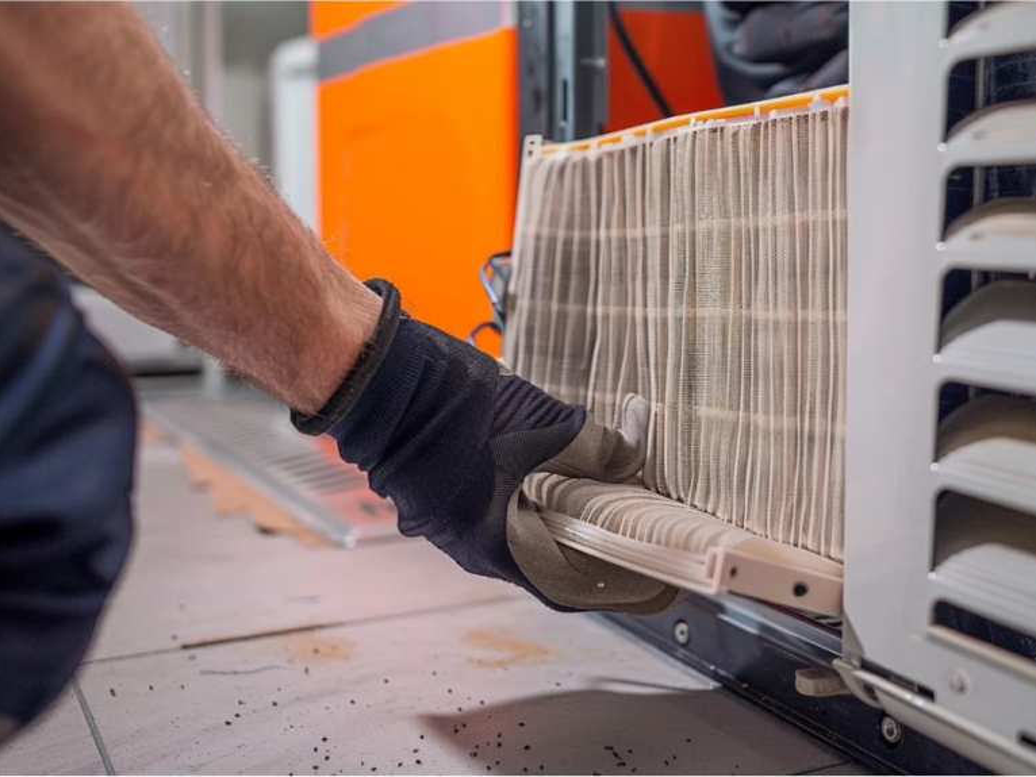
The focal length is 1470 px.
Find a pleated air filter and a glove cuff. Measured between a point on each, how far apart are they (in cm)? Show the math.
Pleated air filter: pixel (699, 339), depth ≈ 80.6 cm
Glove cuff: pixel (359, 365), depth ≈ 74.8 cm
Offset across the image ≈ 17.7 cm
Depth offset = 80.6 − 74.8 = 5.8 cm
Straight-line distance = √(offset across the image² + depth offset²) = √(17.7² + 5.8²) = 18.6 cm
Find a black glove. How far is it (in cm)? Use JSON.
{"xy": [478, 458], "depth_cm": 77.6}
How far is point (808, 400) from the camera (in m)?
0.734
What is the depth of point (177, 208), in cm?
64.4
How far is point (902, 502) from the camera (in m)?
0.658
